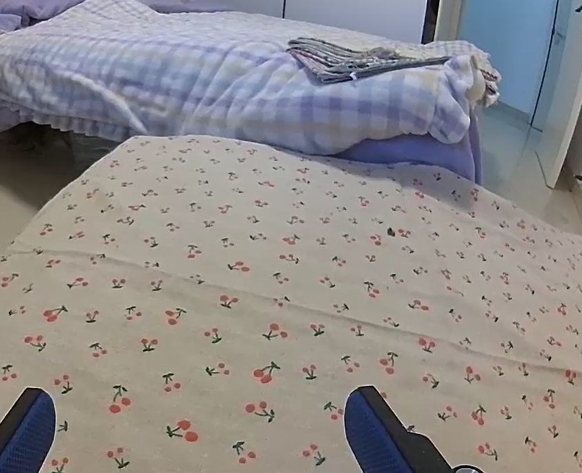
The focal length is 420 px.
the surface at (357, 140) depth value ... 549 millimeters
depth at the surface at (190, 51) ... 685 millimeters
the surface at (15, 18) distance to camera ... 1084 millimeters
